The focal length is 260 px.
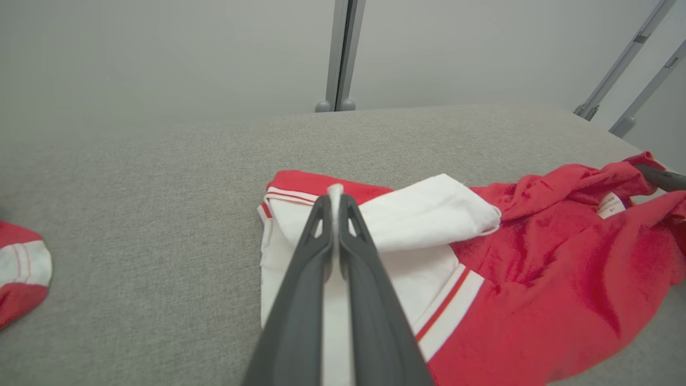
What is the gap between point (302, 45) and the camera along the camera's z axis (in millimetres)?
554

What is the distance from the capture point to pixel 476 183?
28.1cm

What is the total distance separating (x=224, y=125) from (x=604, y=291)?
0.399m

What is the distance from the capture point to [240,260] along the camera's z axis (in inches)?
7.31

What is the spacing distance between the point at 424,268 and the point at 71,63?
65.5cm

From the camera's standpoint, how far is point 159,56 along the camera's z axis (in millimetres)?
479

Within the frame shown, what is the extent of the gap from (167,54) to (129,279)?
480 millimetres

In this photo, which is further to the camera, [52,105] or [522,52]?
[522,52]

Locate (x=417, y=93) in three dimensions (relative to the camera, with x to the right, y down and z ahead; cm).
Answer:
(21.5, -26.6, 73.7)

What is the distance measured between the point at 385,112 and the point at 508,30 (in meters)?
0.564

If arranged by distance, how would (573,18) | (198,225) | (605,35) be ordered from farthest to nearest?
(605,35) > (573,18) > (198,225)

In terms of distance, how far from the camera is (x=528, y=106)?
0.519 metres

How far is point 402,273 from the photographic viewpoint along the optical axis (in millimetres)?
177

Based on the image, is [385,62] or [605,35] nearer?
[385,62]

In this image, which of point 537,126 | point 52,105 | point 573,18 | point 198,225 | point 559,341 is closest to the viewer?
point 559,341

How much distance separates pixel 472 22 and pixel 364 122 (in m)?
0.514

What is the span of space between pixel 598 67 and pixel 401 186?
1.151m

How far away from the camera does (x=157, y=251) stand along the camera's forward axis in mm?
184

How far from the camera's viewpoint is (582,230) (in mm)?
224

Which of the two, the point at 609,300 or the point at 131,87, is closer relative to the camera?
the point at 609,300

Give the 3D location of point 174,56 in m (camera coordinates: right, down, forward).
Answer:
(-0.317, -0.250, 0.488)

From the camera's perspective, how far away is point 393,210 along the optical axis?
14.9cm

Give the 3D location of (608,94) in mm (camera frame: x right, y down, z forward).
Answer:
(1008, -351, 938)
